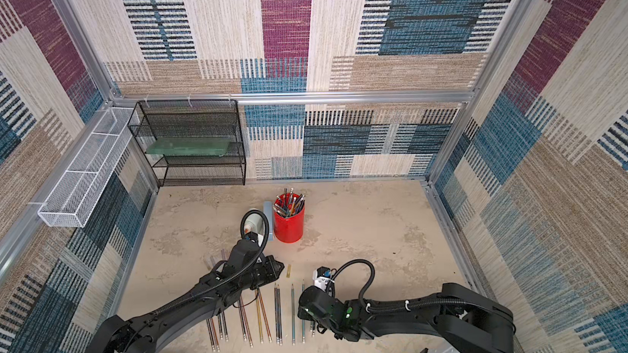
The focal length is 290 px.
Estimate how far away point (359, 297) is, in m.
0.64
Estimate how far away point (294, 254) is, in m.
1.02
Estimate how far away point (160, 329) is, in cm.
46.7
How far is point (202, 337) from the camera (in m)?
0.84
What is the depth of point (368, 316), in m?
0.59
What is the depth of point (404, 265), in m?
0.98
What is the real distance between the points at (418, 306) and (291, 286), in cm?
47.7
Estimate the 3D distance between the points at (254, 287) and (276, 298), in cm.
19.5
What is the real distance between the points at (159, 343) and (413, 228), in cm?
92.8
